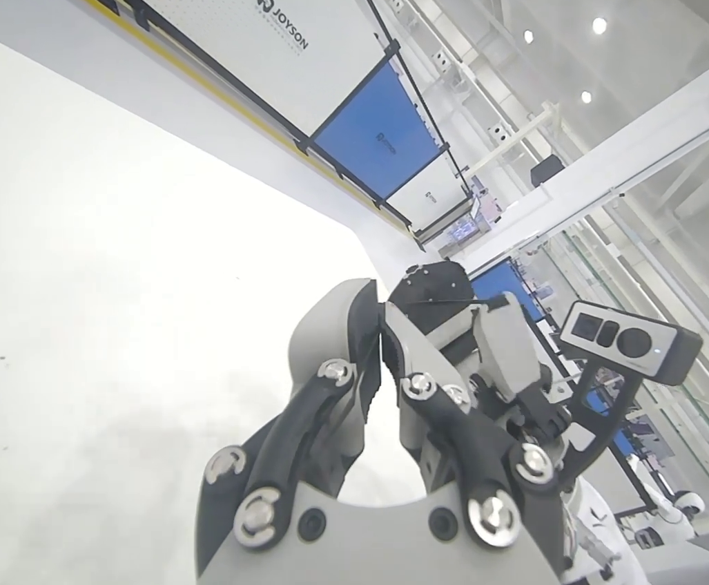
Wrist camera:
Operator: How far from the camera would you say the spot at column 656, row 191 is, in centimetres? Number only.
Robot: 339
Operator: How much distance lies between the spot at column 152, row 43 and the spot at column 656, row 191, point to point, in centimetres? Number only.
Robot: 486
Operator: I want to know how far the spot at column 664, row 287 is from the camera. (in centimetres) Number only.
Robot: 375
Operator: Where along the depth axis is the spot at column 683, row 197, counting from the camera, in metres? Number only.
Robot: 3.18
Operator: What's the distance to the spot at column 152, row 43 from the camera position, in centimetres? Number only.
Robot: 166
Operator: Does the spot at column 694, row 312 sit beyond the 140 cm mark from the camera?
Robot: Yes
